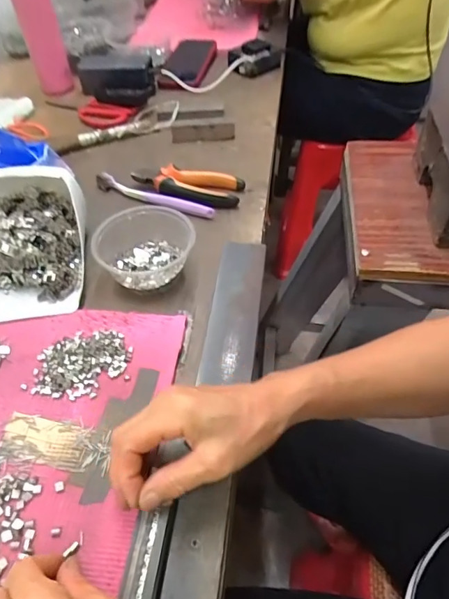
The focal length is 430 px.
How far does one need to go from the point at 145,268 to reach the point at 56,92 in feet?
1.785

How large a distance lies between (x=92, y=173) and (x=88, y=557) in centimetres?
48.9

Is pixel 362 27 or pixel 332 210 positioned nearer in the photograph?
pixel 332 210

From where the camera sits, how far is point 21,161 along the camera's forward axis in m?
0.538

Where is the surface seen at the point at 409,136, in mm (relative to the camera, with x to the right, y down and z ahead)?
(461, -407, 1139)

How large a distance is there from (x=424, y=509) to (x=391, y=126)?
0.918 meters

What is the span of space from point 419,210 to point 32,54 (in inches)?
27.87

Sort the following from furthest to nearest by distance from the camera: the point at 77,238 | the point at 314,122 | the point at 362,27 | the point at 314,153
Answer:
1. the point at 314,153
2. the point at 314,122
3. the point at 362,27
4. the point at 77,238

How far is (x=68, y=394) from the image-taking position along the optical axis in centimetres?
37.1

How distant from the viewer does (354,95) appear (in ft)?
3.471

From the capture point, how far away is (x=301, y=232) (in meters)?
1.340

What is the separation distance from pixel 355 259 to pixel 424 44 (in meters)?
0.713

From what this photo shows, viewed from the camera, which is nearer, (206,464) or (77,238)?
(206,464)

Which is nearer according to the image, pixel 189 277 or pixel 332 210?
pixel 189 277

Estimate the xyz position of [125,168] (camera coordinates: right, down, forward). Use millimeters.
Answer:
(-138, -180, 596)

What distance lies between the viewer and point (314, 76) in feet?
3.284

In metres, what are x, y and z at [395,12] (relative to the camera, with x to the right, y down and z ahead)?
(0.363, -0.611, 0.985)

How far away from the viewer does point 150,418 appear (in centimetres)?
27.5

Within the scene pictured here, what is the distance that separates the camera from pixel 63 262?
1.503ft

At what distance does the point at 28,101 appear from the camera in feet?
2.452

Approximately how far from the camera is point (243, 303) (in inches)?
17.72

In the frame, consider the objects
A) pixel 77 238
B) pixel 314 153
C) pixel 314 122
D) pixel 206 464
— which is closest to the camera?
pixel 206 464

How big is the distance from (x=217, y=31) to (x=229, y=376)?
0.843 m
